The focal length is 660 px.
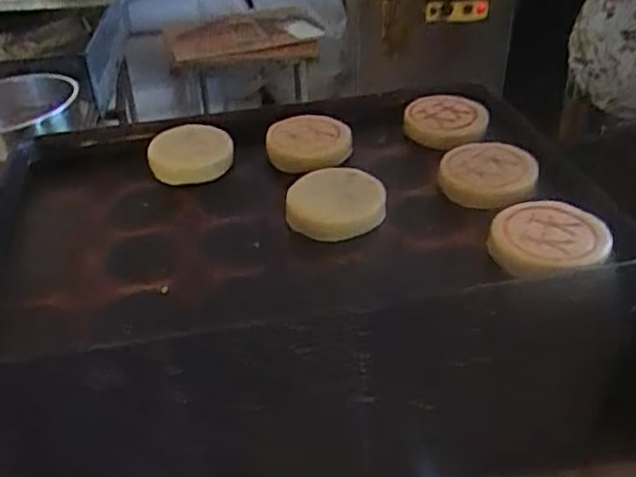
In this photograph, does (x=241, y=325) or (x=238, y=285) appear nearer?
(x=241, y=325)

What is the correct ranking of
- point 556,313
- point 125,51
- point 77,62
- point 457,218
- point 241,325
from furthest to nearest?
point 125,51
point 77,62
point 457,218
point 556,313
point 241,325

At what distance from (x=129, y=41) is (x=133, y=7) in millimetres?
156

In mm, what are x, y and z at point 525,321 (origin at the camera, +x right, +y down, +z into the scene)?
(173, 69, 555)

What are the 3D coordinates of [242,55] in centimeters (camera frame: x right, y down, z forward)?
(-25.3, -61.2, 219.2)

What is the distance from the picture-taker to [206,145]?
75.7 cm

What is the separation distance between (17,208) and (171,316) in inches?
11.33

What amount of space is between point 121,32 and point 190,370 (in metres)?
2.164

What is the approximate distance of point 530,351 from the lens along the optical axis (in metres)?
0.577

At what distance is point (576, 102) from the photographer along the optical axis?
46.85 inches

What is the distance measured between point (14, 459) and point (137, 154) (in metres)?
0.373

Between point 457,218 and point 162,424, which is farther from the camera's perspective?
point 457,218

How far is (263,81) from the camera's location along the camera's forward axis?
8.121ft

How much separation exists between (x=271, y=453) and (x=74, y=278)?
249 millimetres

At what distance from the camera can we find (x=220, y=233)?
0.677 meters

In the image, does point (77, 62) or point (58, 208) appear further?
point (77, 62)

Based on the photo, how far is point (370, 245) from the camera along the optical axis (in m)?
0.642

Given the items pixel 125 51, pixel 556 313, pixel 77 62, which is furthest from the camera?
pixel 125 51

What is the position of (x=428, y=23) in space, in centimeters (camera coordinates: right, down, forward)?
(38.0, -74.0, 227.9)

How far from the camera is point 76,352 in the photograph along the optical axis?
0.494m

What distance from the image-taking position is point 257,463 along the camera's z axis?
23.93 inches

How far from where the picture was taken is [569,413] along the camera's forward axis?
2.055 ft

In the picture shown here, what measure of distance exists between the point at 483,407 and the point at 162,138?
46.5 centimetres
